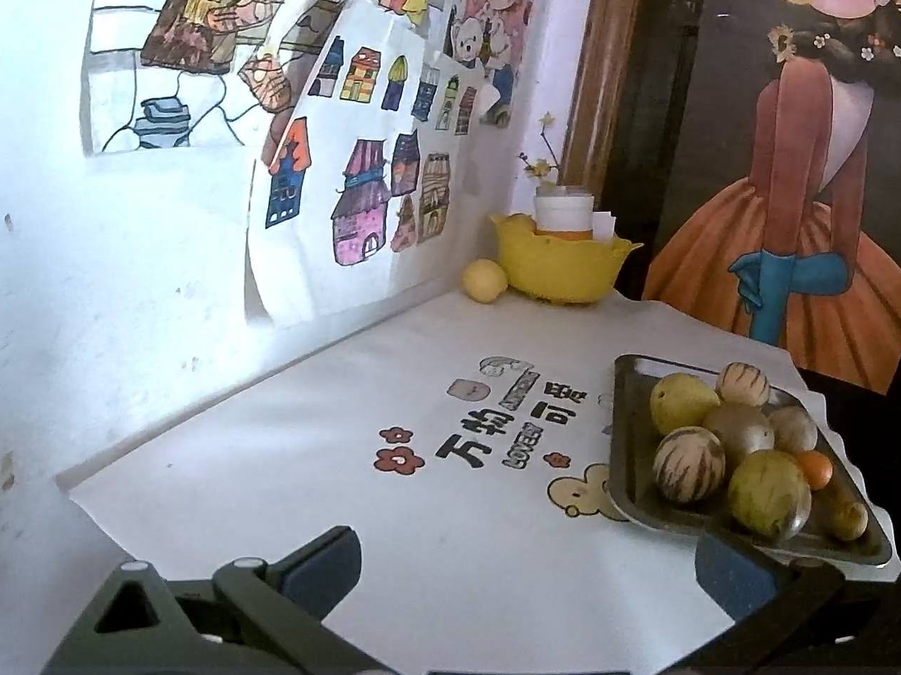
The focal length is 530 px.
Input: Would you mind estimating how wide the big yellow fruit at (481, 279) is? Roughly is fine. Say it as you would aloud.
Output: Two inches.
Input: closer to camera: the striped cream melon at (690, 461) or the white cloth at (478, 576)?
Output: The white cloth.
Input: The striped cream melon at (690, 461) to the big yellow fruit at (481, 279), how far? Roughly is fine. Say it as you would aloud.
Output: Sixteen inches.
